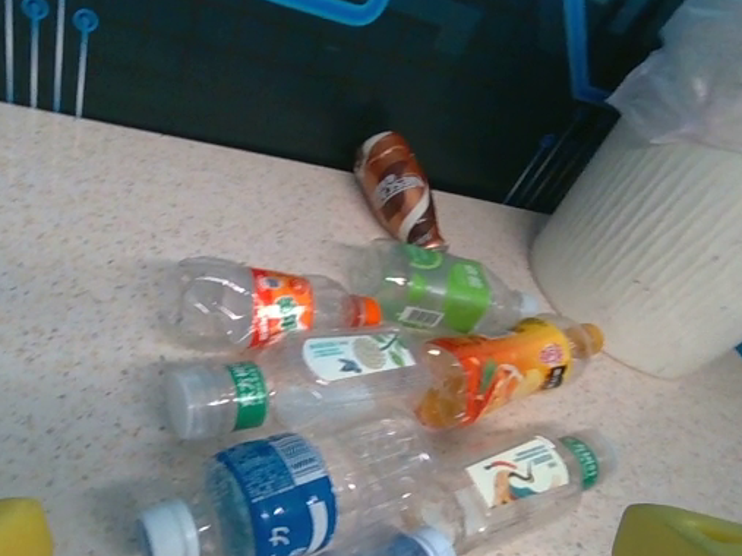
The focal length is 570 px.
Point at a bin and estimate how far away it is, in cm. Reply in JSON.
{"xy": [673, 252], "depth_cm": 48.0}
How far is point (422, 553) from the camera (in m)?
0.29
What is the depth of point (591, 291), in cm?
54.4
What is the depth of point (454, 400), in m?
0.38
